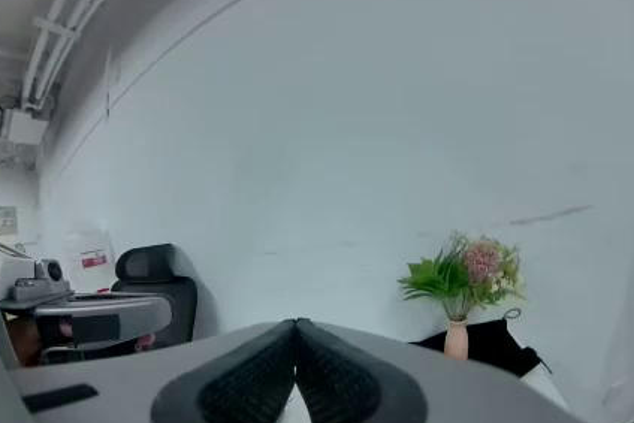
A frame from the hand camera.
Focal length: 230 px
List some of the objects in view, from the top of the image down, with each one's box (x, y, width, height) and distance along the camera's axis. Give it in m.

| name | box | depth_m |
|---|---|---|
| black office chair | [112, 244, 85, 106] | 0.878 |
| pink flower vase | [444, 320, 24, 40] | 0.400 |

